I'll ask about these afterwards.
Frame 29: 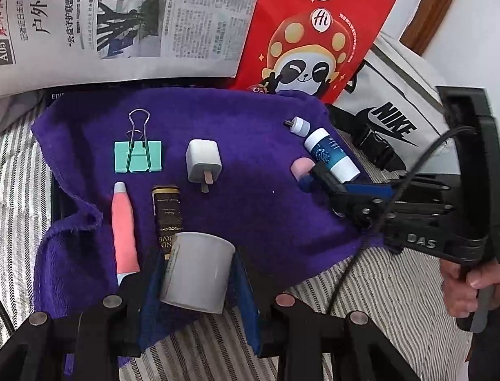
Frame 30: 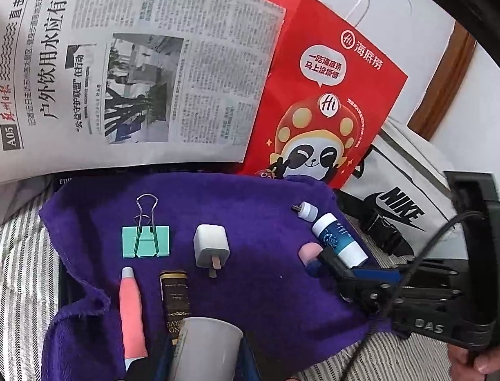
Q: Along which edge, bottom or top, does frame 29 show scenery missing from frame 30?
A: bottom
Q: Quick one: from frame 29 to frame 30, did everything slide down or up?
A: down
